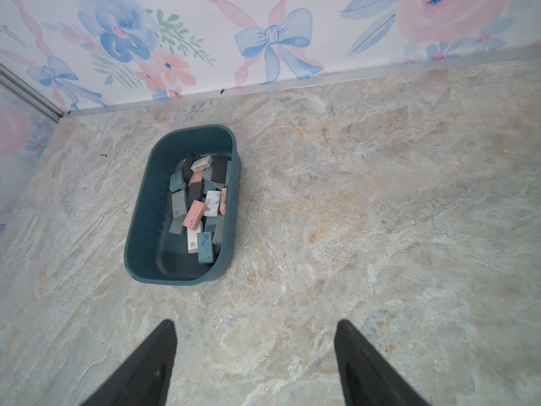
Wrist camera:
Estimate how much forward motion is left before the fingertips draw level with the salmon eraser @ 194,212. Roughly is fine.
~10 in
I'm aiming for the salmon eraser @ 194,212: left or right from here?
left
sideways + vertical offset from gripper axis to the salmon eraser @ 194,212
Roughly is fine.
4 in to the left, 4 in down
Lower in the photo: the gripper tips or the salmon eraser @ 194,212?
the gripper tips
